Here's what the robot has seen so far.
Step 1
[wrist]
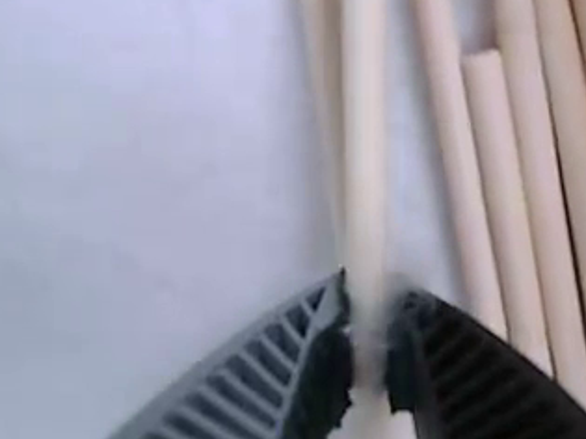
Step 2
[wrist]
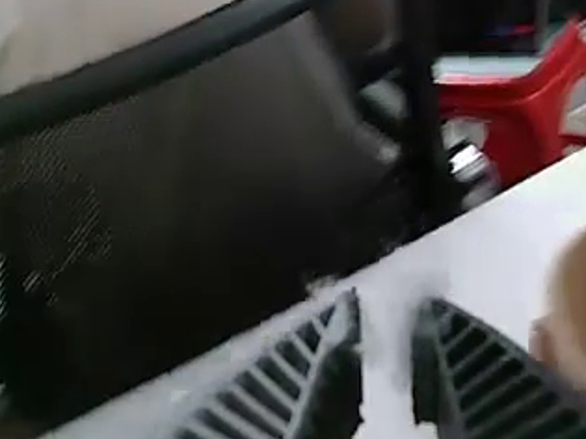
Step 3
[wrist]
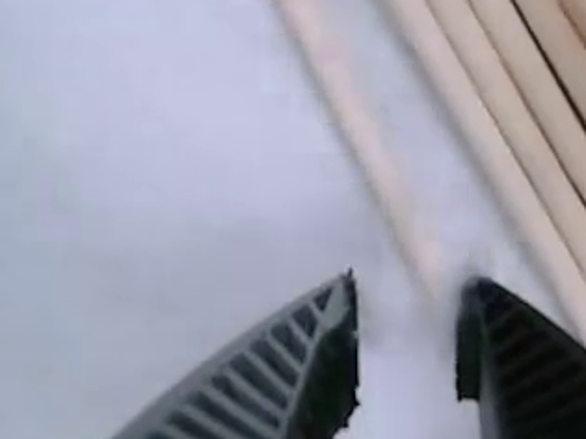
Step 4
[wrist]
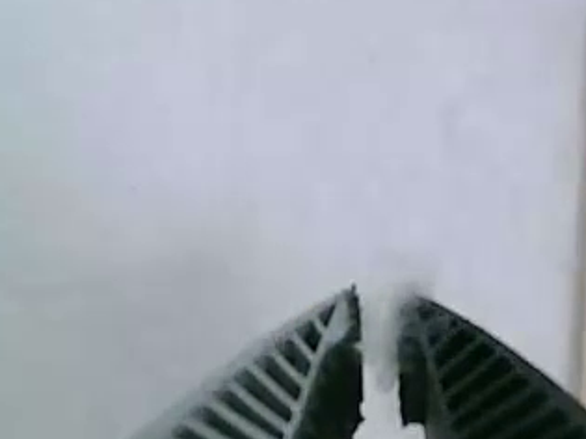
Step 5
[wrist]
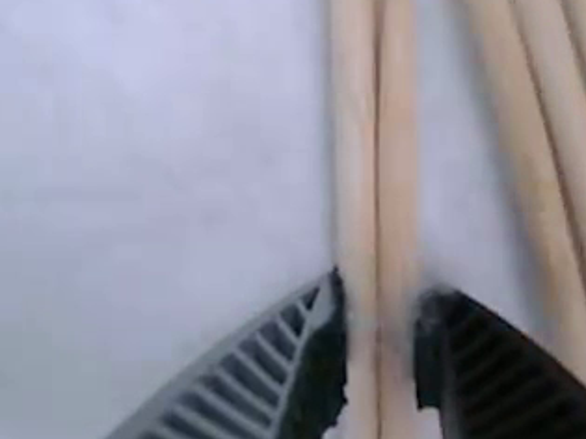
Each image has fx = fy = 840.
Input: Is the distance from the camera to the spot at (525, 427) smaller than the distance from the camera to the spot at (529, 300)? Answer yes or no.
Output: yes
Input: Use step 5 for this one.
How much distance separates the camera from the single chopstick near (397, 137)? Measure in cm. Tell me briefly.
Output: It's roughly 11.3 centimeters from the lens.
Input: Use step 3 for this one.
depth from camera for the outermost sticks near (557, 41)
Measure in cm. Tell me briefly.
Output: It's about 12.4 centimeters away.
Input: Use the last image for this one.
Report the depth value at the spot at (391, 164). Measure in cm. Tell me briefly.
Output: The depth is 11.4 centimeters.
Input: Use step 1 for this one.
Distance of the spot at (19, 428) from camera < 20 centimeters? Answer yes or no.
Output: yes
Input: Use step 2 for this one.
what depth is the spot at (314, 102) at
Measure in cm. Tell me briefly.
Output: It's about 64.9 centimeters away.
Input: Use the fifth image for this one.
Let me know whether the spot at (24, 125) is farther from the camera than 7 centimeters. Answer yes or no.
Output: yes
